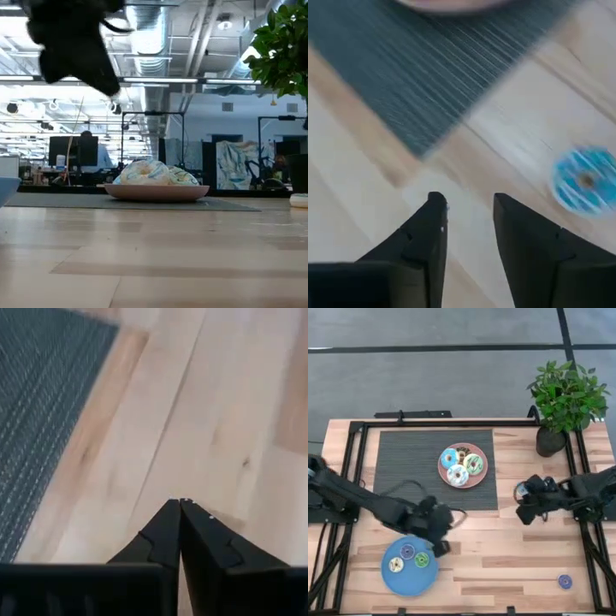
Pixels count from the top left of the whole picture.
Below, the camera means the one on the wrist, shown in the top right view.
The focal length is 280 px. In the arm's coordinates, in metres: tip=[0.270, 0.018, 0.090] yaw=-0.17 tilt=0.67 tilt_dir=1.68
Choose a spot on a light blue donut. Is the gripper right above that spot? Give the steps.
Light blue donut: pixel (588, 180)
Going straight down, the gripper lands at: (487, 217)
Error right in the image ≈ 0.069 m
Error up in the image ≈ 0.023 m
Image right, in the arm's axes = (cos(yaw), sin(yaw)) = (cos(-0.17), sin(-0.17)) = (0.986, -0.169)
Image up, in the arm's axes = (-sin(yaw), cos(yaw)) = (0.169, 0.986)
Move = error right × image right + error up × image up = 0.069 × (0.986, -0.169) + 0.023 × (0.169, 0.986) = (0.072, 0.011) m
Goal = tip + move = (0.270, 0.018) + (0.072, 0.011) = (0.342, 0.029) m
Length of the move = √(0.072² + 0.011²) = 0.073 m
Lined up (within 0.02 m)? 0.073 ≥ 0.02, so no
